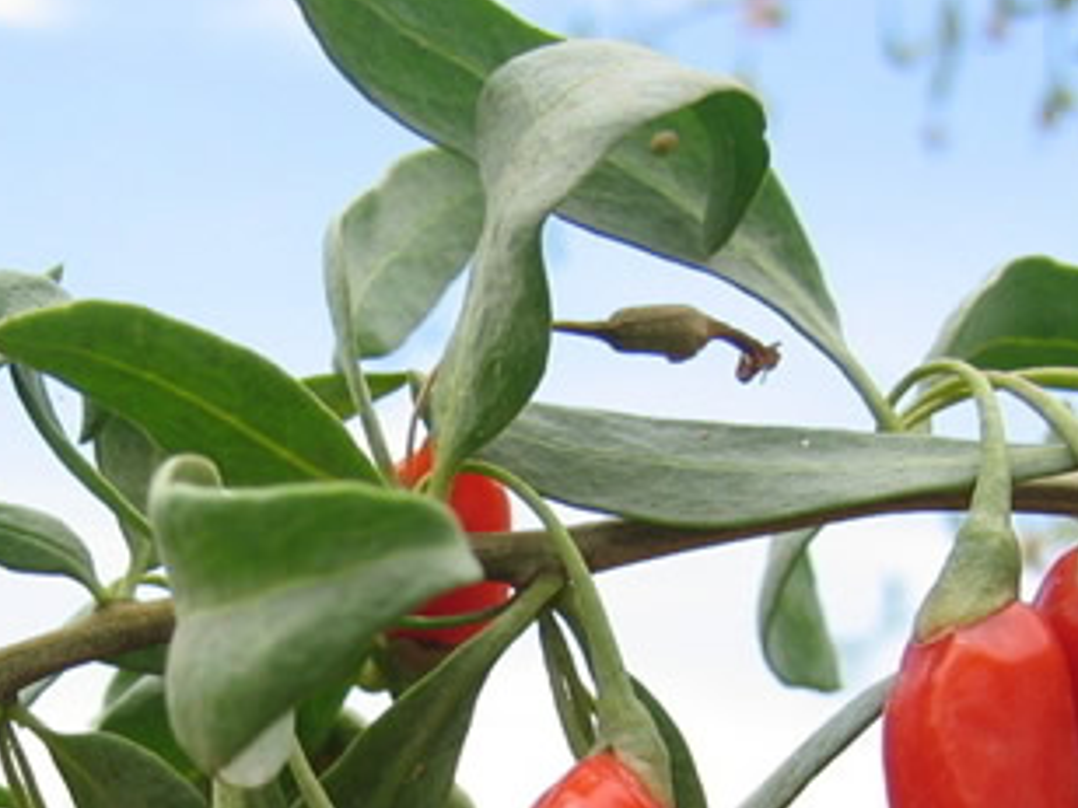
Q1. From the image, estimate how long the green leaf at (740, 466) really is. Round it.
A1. 3 cm.

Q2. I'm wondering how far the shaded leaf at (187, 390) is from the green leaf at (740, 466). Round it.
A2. 3 cm.

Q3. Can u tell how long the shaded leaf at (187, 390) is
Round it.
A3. 2 cm.

